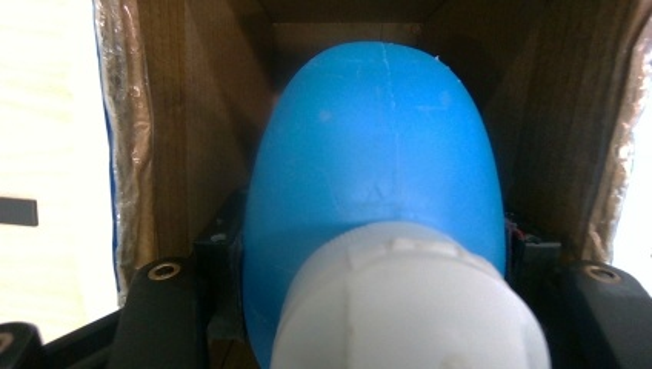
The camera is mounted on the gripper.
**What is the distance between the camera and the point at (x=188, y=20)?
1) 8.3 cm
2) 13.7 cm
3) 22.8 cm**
1

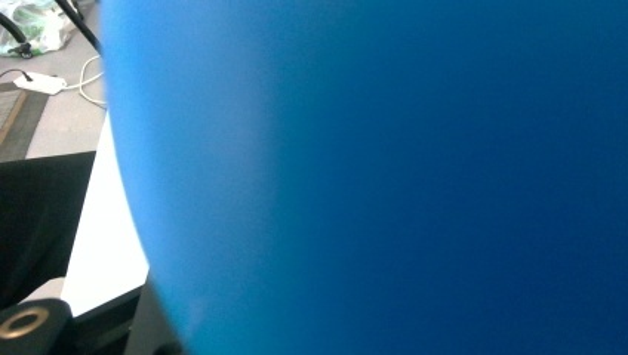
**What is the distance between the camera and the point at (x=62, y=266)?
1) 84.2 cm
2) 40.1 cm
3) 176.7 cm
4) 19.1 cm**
2

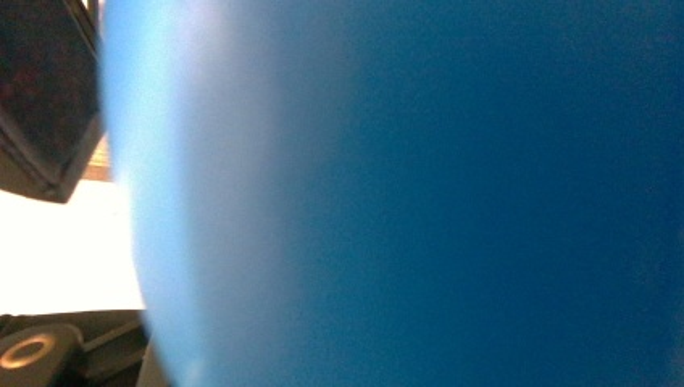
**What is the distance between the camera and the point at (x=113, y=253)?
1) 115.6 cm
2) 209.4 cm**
1

